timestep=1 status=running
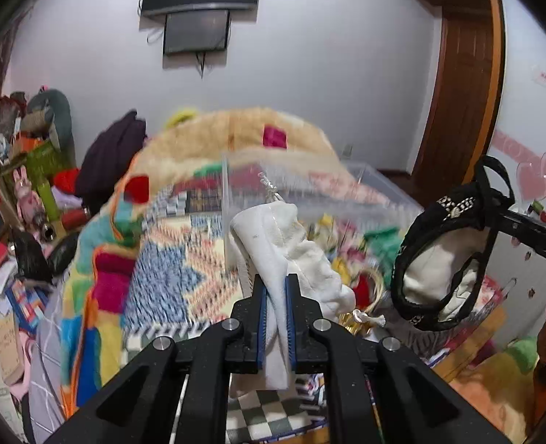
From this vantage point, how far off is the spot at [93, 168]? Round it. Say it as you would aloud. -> fifty-six centimetres
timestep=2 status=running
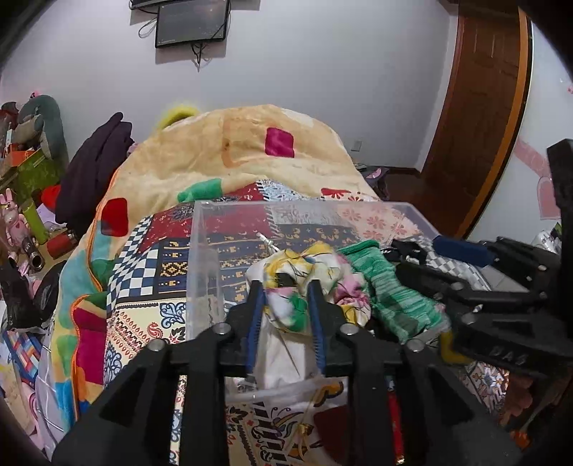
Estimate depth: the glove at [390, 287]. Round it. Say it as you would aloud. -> sixteen centimetres
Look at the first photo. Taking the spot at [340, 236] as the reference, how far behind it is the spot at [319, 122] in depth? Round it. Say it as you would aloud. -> one hundred thirty-five centimetres
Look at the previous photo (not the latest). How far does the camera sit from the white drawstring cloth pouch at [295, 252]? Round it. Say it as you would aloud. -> thirteen centimetres
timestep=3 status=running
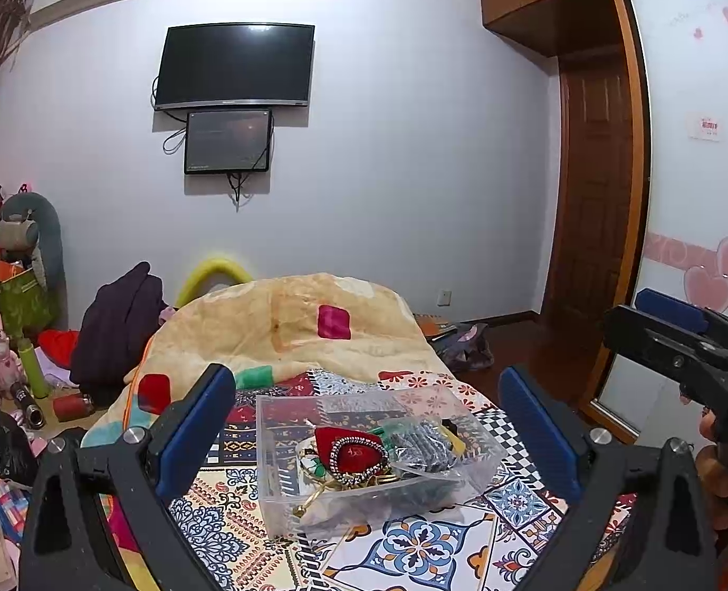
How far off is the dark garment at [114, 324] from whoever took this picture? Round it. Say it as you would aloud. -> sixty-four centimetres
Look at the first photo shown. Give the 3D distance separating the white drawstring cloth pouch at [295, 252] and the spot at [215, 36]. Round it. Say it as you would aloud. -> one hundred forty-four centimetres
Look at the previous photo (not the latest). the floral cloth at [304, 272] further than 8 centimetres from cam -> yes
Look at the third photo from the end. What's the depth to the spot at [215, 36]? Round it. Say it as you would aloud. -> ninety-six centimetres
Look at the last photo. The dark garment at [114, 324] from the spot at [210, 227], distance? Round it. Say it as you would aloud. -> eighty-four centimetres
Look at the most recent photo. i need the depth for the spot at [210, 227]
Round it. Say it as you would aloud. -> one hundred thirty-seven centimetres
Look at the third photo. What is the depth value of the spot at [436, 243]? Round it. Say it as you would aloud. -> one hundred eighty centimetres
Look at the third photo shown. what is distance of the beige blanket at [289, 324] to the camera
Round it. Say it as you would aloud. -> seventy-five centimetres
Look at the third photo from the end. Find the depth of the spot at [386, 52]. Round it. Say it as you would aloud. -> one hundred twenty-six centimetres
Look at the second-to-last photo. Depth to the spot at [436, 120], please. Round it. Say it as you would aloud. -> one hundred fifty-five centimetres
